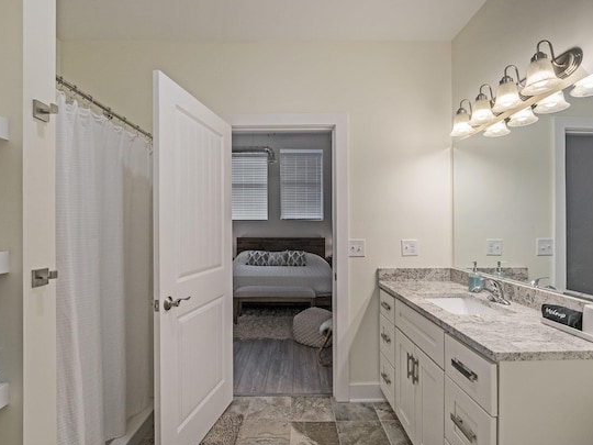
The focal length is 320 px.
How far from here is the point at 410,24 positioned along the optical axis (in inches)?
85.0

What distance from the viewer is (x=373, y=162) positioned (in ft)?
7.65

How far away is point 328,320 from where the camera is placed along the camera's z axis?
304 cm

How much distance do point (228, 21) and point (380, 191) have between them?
5.04ft

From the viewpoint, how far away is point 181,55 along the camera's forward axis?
2.31 meters

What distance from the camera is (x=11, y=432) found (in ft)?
2.72

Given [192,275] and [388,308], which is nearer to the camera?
[192,275]

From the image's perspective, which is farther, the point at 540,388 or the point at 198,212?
the point at 198,212

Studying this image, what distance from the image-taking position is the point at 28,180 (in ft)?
2.84

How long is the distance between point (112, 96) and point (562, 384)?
2903 mm

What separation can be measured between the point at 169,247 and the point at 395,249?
5.10 feet

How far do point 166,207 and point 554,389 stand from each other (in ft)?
5.49

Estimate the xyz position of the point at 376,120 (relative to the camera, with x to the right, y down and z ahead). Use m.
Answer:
(0.58, -0.74, 2.33)

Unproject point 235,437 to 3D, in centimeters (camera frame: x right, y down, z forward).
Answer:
(-37, 129, 189)

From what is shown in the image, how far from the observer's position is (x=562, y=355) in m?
1.02

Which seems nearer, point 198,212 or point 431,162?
point 198,212

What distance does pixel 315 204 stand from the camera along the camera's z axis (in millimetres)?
5711

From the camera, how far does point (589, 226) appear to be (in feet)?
4.50

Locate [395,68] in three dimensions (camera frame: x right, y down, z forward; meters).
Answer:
(0.72, -1.12, 2.33)

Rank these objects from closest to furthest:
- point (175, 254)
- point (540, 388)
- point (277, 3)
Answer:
point (540, 388) → point (175, 254) → point (277, 3)

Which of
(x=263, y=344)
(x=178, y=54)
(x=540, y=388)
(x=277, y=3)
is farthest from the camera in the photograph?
(x=263, y=344)

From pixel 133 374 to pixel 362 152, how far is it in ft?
6.83

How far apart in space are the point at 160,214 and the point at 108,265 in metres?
0.43
